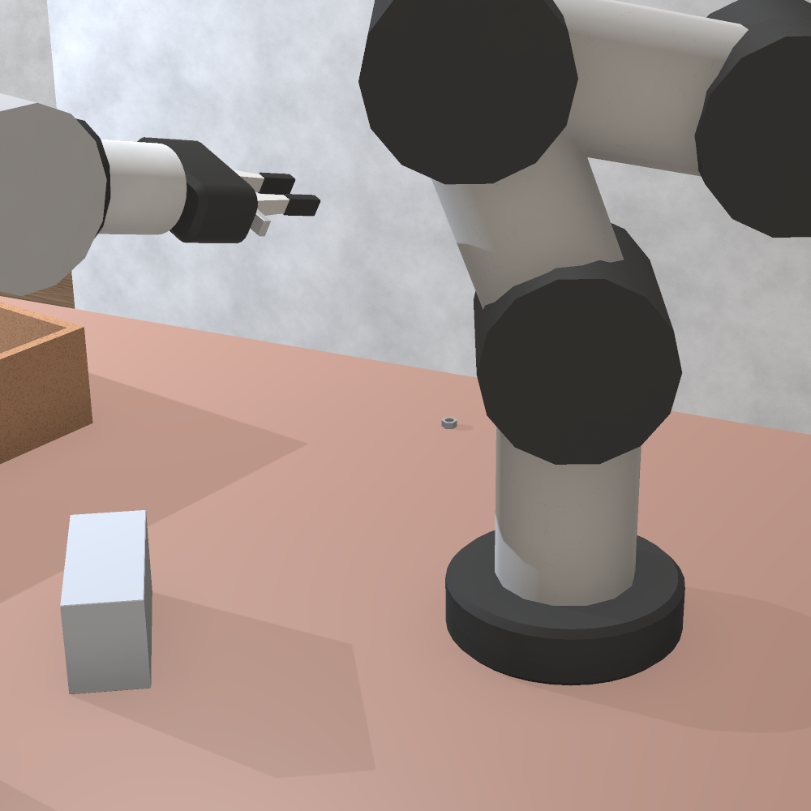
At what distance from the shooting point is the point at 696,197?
1569 mm

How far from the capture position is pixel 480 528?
1.11 m

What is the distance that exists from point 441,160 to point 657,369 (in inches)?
6.02

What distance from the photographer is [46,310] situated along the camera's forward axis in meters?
1.49

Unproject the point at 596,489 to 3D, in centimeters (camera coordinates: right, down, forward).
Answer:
(10.1, 4.4, 91.9)

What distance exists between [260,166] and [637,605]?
3.048ft

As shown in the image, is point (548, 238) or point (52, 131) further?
point (52, 131)

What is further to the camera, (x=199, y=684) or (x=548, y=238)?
(x=199, y=684)

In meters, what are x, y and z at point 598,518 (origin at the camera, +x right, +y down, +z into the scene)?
(0.103, 0.060, 0.927)

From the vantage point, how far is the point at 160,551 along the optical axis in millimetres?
1082

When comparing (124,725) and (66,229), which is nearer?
(124,725)

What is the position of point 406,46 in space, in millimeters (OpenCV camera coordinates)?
(1, -167, 810)

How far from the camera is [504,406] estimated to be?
34.69 inches

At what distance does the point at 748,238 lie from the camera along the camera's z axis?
1.56 meters

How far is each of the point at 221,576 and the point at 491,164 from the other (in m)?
0.35

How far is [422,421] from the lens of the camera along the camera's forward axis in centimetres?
126.2

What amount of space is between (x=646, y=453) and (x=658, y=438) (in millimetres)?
28

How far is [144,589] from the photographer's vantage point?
0.93 m

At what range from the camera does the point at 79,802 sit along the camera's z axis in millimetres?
845

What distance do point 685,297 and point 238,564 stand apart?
68.2cm

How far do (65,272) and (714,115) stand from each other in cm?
37.8
